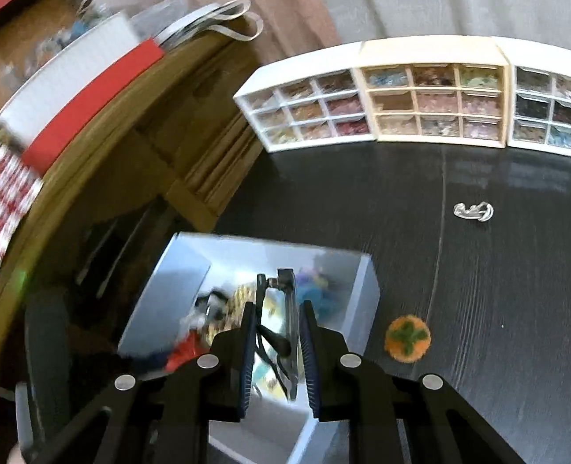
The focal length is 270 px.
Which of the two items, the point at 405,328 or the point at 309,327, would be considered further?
the point at 405,328

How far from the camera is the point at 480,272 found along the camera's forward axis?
192 mm

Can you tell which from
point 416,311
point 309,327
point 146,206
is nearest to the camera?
point 309,327

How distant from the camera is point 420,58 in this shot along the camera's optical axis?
224 millimetres

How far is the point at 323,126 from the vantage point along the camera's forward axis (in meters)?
0.367

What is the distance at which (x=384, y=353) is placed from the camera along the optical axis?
19.4cm

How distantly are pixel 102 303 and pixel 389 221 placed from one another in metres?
0.452

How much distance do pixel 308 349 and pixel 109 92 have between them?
1.260 feet

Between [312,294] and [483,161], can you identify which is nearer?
[312,294]

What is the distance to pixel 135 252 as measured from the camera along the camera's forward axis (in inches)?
16.95

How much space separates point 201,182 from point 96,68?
293mm

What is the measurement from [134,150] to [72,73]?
17.1 centimetres

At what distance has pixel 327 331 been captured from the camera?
9.5 centimetres

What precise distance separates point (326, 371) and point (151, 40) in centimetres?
46.6

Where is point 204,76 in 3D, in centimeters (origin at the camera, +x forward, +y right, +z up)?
(46.1, -15.9, 31.3)

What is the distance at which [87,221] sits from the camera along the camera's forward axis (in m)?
0.315

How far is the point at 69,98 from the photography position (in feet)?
0.767

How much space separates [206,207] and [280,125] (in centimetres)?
22.3

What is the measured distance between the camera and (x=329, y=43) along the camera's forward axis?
0.619 m

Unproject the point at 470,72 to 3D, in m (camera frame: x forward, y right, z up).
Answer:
(0.204, 0.200, 0.174)

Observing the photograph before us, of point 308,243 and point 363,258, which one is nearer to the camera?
point 363,258

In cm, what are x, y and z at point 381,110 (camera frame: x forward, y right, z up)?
(30.9, 12.3, 15.6)

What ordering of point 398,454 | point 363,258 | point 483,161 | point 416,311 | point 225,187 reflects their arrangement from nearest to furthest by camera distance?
point 398,454 < point 363,258 < point 416,311 < point 483,161 < point 225,187
